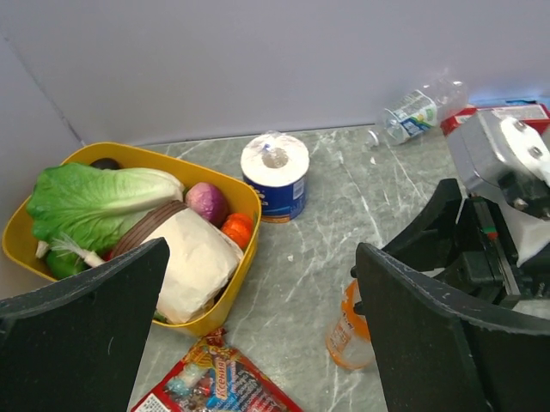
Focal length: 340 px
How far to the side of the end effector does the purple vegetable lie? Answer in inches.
Left: 4 inches

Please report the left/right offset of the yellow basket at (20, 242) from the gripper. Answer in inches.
Left: 13 inches

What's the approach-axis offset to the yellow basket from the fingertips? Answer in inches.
6 inches

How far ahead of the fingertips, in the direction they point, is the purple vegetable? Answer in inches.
9 inches

